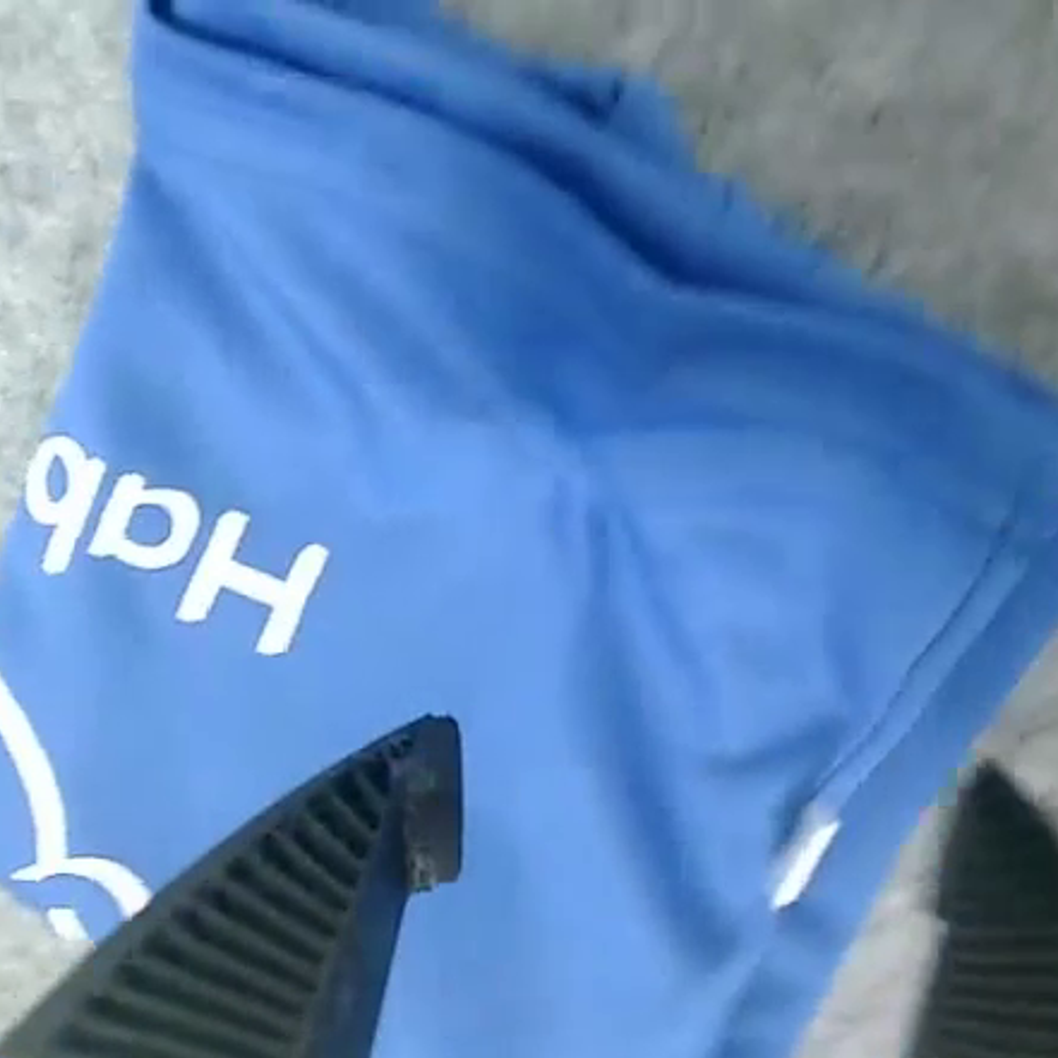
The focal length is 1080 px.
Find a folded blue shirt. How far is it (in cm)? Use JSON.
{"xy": [540, 483], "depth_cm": 17.4}
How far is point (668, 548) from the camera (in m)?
0.175
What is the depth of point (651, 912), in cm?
19.2
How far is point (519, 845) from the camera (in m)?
0.194
